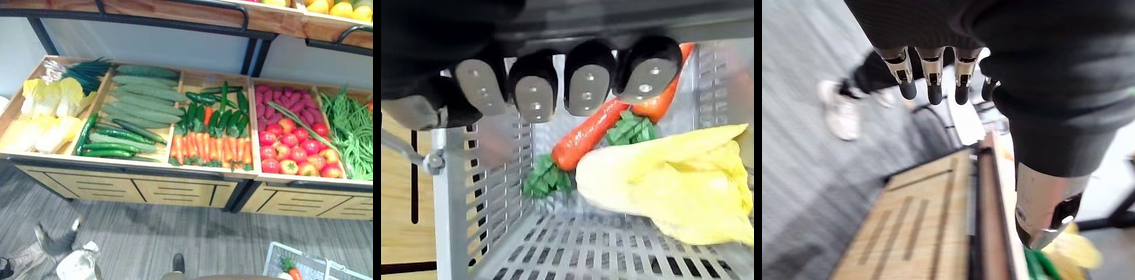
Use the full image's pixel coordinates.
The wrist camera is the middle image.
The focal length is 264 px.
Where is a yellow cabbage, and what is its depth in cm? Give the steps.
Location: (675, 183)
Endpoints: (660, 139), (674, 238)
Span in the image = sqrt((674 - 660)^2 + (238 - 139)^2) = 100 px
Real span: about 9.9 cm
Depth = focal length * real span / span in the image = 264 * 9.9 / 100 = 26.1 cm
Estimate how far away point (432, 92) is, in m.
0.087
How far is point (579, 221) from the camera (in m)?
0.305
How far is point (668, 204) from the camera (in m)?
0.255
